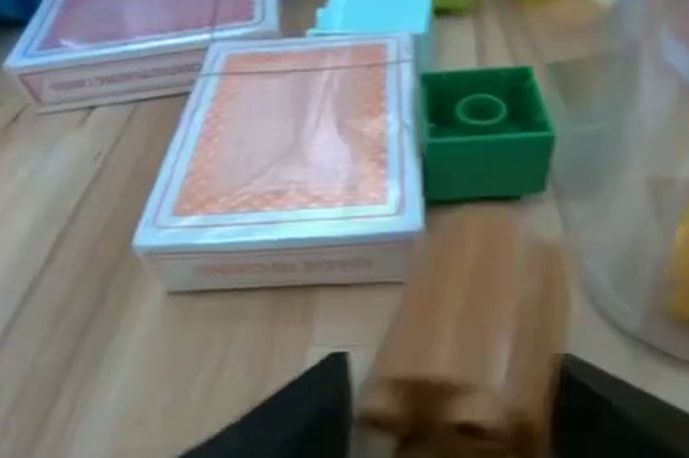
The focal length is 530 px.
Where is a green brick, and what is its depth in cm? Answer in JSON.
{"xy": [485, 131], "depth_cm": 13.5}
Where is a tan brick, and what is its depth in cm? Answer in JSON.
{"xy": [468, 355], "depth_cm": 9.2}
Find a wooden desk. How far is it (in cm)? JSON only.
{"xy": [61, 380], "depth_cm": 12.0}
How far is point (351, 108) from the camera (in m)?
0.146
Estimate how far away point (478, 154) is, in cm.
13.1
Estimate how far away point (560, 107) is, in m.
0.172
